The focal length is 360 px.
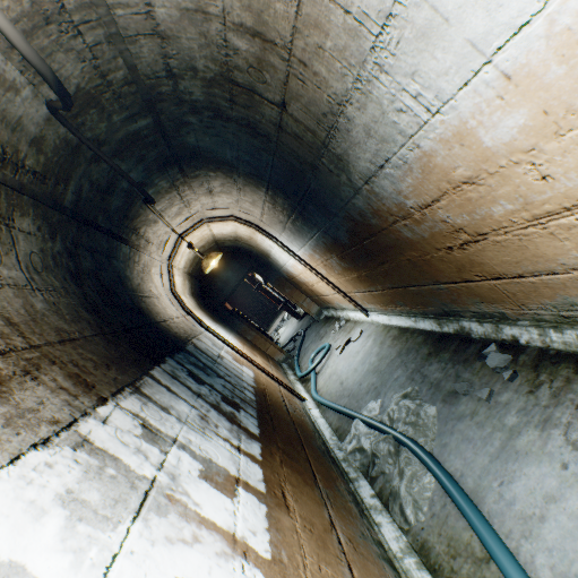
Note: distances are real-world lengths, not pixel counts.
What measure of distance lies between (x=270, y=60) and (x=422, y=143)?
2.79 ft

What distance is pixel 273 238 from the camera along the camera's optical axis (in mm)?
5424

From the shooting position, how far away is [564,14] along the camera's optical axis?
0.88 meters

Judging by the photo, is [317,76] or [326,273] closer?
[317,76]

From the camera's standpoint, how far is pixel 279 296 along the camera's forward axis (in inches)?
509

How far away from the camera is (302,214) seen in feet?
12.0

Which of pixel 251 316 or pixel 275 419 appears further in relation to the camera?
pixel 251 316

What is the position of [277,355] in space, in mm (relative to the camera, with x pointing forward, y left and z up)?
(8915, 255, -1658)

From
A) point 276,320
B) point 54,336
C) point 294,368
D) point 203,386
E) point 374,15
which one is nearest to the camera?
point 374,15

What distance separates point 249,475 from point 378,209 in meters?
1.80

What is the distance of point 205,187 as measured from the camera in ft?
13.4

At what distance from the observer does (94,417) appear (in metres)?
1.33

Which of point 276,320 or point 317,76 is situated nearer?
point 317,76

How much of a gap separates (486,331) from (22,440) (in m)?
2.93

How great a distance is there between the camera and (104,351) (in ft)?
6.40

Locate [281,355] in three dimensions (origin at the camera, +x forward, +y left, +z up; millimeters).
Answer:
(8926, 172, -1661)

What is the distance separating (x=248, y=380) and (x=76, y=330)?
2.33m

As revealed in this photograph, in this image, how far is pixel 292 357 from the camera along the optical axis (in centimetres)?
881

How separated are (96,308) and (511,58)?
2.45 m

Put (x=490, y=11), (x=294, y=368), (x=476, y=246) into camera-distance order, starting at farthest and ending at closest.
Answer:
(x=294, y=368) > (x=476, y=246) > (x=490, y=11)

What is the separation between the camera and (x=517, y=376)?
92.3 inches

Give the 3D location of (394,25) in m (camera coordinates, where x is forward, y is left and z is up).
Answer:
(1.23, -0.36, 0.89)

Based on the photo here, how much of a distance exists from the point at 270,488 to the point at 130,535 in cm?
98
